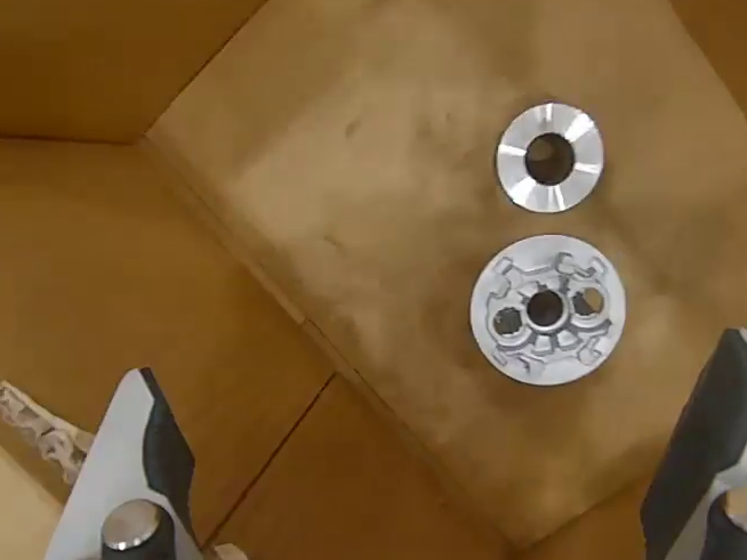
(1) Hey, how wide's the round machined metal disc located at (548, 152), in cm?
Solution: About 3.9 centimeters across.
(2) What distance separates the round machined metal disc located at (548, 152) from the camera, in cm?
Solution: Approximately 20.3 centimeters.
